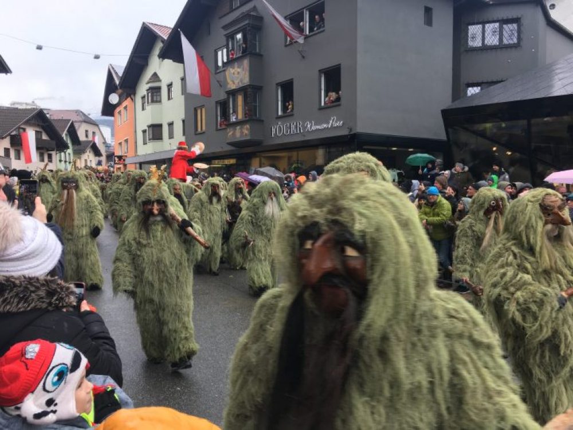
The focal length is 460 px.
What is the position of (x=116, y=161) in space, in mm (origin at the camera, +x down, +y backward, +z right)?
(-3439, -29469, -10941)

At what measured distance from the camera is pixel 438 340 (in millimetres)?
1334

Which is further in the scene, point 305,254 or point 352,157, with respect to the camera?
point 352,157

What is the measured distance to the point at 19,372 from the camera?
4.98 ft

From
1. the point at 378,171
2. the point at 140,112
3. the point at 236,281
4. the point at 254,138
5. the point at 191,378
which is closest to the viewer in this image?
the point at 378,171

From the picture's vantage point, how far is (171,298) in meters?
4.25

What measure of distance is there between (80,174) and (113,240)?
663cm

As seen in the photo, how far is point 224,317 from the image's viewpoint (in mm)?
6402

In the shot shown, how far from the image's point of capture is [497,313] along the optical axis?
10.6 ft

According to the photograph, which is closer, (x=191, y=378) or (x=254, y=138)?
(x=191, y=378)

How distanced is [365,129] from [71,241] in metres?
12.2

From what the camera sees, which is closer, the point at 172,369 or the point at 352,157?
the point at 352,157

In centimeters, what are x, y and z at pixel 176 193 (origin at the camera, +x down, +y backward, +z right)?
(-37, -801, -191)

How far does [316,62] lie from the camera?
18.3 metres

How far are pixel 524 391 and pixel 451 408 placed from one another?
2222 mm

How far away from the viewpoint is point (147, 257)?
424 centimetres

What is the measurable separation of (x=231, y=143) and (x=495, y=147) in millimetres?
12357

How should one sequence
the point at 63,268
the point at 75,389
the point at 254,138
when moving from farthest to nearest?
1. the point at 254,138
2. the point at 63,268
3. the point at 75,389

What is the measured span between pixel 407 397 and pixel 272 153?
20.5 m

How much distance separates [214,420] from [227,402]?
230 centimetres

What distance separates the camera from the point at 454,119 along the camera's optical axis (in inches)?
615

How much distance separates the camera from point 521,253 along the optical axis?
316 centimetres

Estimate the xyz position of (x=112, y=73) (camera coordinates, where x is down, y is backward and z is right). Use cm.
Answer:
(-1296, -4197, -1590)
